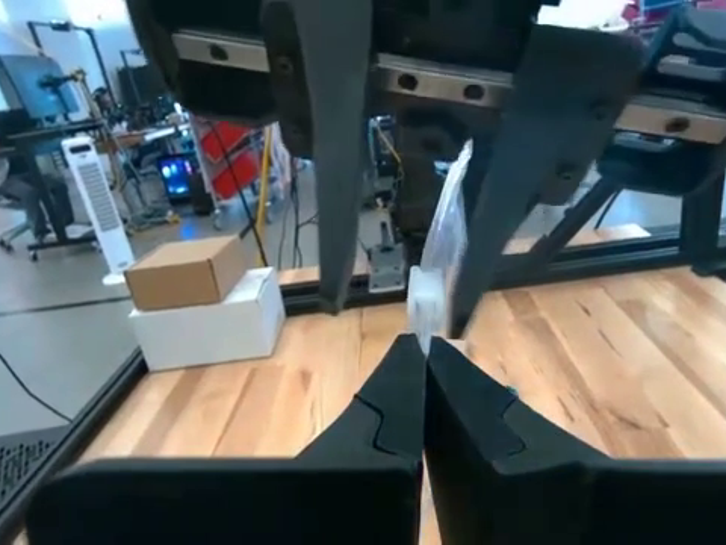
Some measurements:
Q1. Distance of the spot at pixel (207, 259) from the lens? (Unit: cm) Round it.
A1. 56 cm

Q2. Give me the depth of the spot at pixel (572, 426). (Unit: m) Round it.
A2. 0.41 m

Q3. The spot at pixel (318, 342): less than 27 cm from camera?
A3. no

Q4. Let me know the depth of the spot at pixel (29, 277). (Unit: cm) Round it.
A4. 367 cm

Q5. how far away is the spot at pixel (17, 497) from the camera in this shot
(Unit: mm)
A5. 422 mm

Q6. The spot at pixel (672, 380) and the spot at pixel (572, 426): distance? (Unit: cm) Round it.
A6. 11 cm

